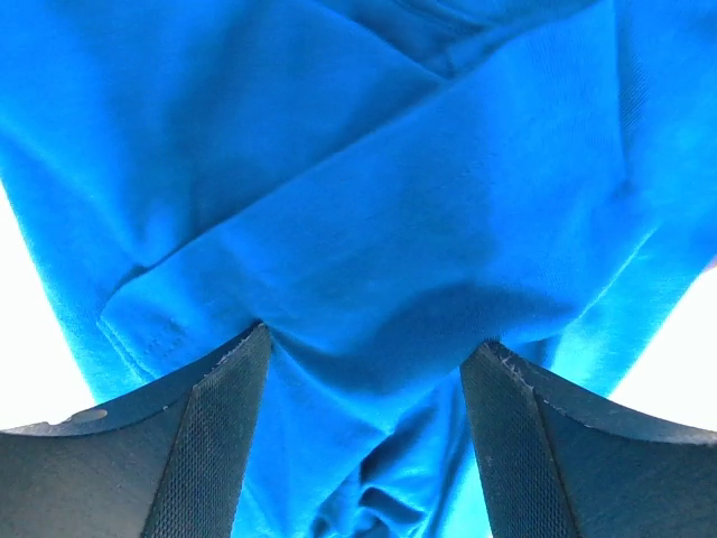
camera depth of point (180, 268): 0.123 m
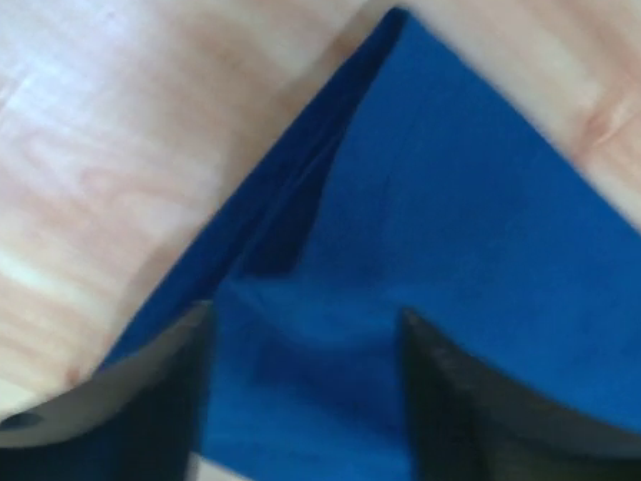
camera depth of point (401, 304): 0.229 m
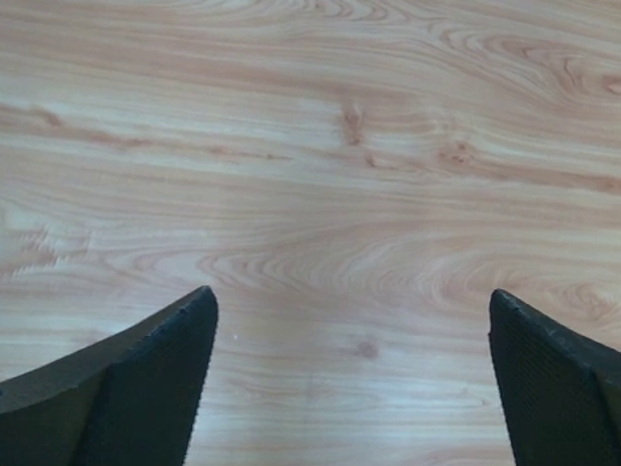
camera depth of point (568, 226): 0.413 m
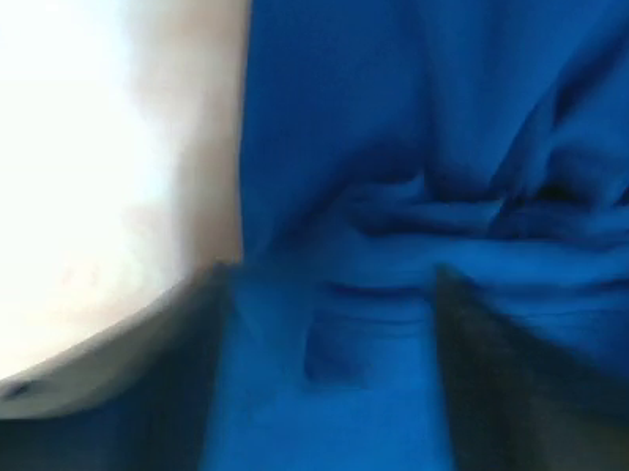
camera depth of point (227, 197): 0.213 m
